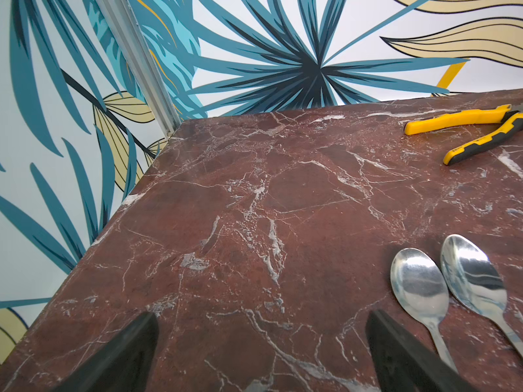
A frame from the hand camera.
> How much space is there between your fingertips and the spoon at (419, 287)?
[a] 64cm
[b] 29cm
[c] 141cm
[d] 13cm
d
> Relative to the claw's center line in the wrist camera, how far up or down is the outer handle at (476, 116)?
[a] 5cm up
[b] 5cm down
a
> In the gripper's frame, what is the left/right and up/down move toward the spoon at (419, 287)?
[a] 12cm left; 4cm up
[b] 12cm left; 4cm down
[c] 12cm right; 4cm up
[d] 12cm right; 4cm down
d
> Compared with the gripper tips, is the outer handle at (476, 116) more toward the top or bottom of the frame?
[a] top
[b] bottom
a
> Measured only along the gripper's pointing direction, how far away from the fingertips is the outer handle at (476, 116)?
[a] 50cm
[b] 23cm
b
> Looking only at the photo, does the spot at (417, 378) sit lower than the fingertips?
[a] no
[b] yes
b
